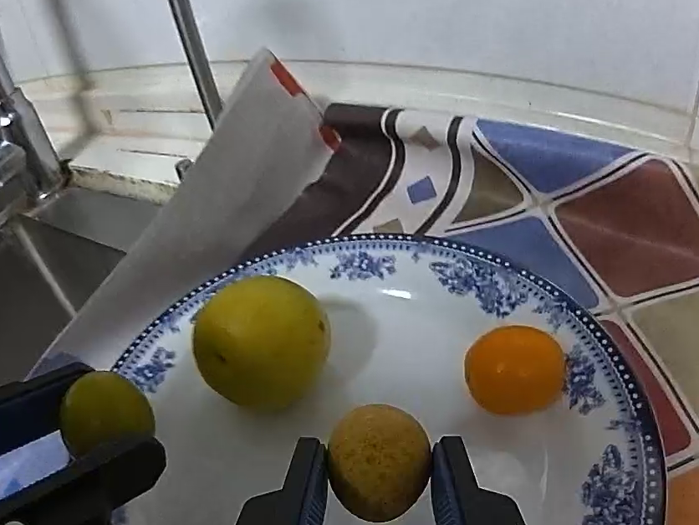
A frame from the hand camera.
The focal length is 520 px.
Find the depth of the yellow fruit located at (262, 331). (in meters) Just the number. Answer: 0.168
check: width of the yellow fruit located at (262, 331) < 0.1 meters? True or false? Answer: True
